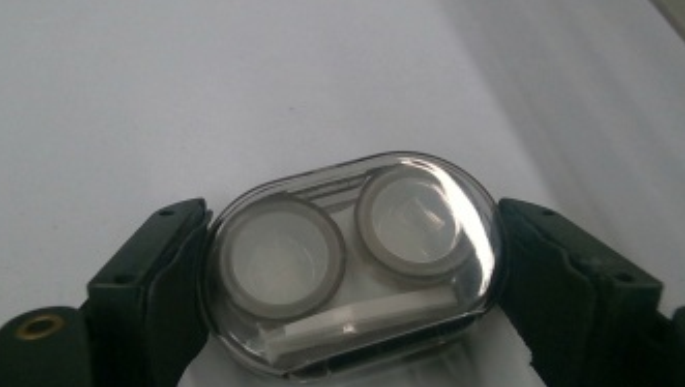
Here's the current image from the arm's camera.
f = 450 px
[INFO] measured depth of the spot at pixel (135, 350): 2.4 in
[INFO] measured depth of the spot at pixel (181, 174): 4.6 in
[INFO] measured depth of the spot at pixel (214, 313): 2.9 in
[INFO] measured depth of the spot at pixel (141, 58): 5.2 in
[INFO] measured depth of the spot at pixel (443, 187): 3.3 in
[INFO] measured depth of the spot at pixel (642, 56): 5.6 in
